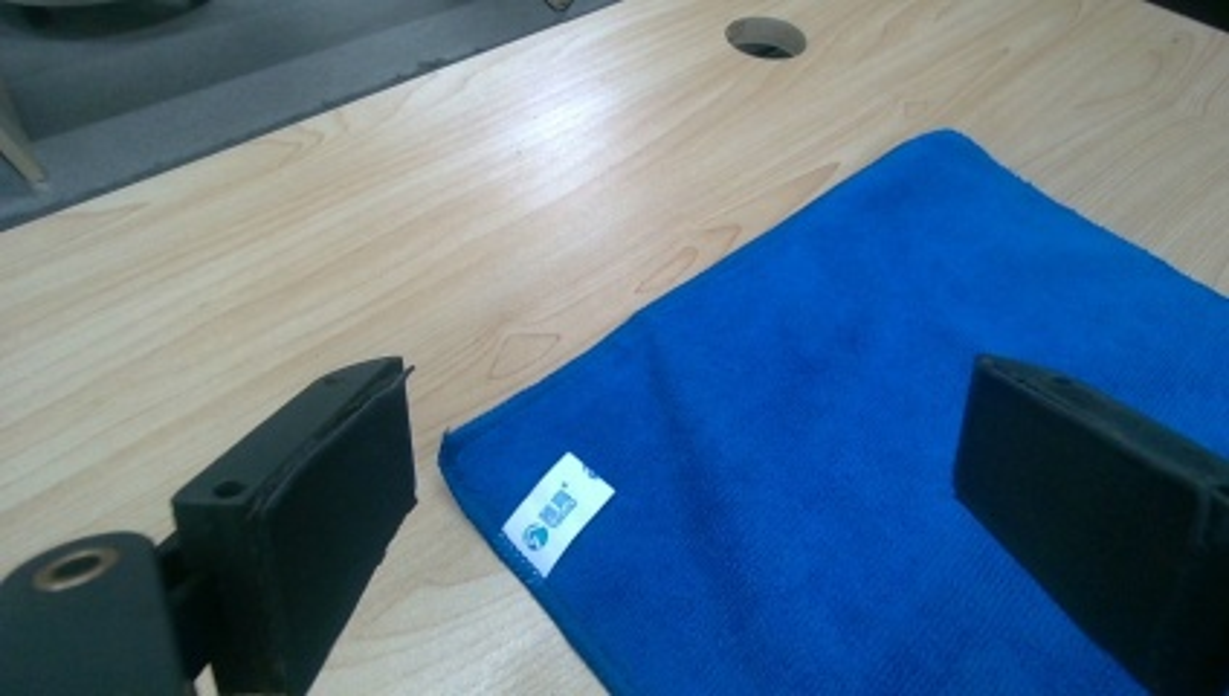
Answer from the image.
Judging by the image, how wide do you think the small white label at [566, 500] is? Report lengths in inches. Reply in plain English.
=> Roughly 0.7 inches.
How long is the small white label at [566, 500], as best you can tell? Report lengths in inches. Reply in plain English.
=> 1.3 inches or so.
